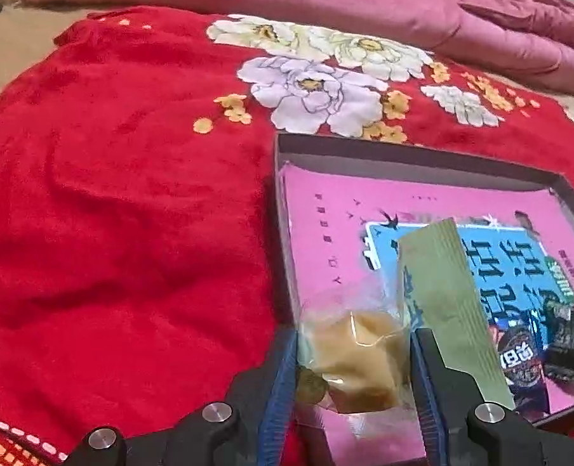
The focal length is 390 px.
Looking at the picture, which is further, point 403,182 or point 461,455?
point 403,182

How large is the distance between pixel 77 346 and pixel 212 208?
12.0 cm

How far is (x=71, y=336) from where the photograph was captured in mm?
187

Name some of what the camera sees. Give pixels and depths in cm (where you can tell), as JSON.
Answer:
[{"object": "red blanket", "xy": [99, 208], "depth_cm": 22.9}, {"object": "shallow grey tray", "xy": [410, 158], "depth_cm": 31.0}, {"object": "clear-wrapped yellow pastry", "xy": [357, 361]}, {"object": "blue cookie packet", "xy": [522, 363], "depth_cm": 18.2}]

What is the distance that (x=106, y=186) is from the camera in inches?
9.49

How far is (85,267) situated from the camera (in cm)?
21.0

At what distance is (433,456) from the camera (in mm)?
72

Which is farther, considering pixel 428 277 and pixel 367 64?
pixel 367 64

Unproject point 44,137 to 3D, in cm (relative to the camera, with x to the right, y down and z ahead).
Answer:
(-19.9, -7.5, 26.6)

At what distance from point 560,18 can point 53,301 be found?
110.0 centimetres

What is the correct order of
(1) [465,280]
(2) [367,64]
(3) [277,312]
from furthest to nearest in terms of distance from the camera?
1. (2) [367,64]
2. (3) [277,312]
3. (1) [465,280]

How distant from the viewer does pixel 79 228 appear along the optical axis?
221 mm

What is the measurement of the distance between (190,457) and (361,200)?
0.245 metres

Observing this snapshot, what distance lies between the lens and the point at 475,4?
60.0 centimetres

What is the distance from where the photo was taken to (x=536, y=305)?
24.5 cm

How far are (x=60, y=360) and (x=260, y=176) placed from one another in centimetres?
18.2

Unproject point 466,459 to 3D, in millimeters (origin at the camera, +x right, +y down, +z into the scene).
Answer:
(34, 46, 63)

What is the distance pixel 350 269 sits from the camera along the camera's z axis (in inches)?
9.62
